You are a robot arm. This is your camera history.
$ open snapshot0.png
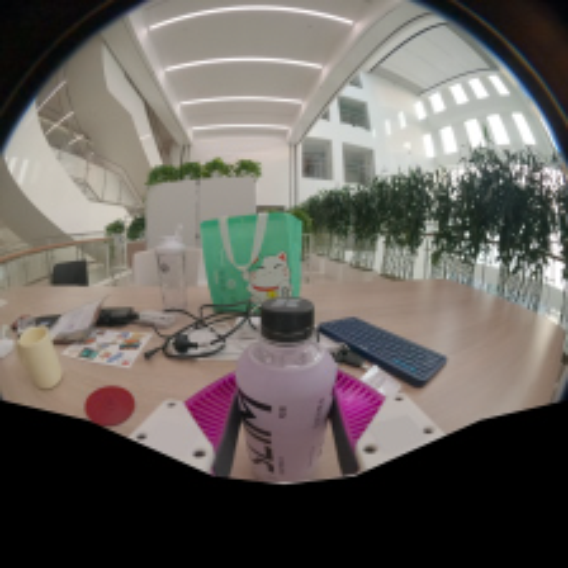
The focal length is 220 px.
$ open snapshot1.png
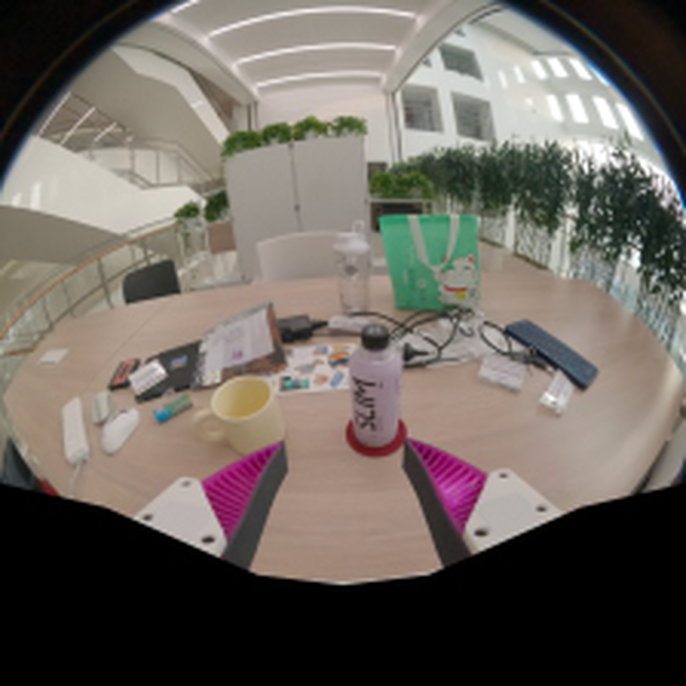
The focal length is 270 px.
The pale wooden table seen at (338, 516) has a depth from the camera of 27.0 centimeters.
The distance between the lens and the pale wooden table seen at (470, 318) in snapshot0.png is 50.7 centimeters.
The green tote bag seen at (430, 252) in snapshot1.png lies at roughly 62.1 centimeters from the camera.
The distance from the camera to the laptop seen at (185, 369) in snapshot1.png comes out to 52.7 centimeters.
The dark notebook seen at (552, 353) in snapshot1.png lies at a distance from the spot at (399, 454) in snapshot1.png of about 44.4 centimeters.
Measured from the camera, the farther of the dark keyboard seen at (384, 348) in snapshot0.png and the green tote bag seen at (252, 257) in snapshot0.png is the green tote bag.
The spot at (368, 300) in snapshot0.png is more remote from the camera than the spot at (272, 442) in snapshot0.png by 63.4 centimeters.
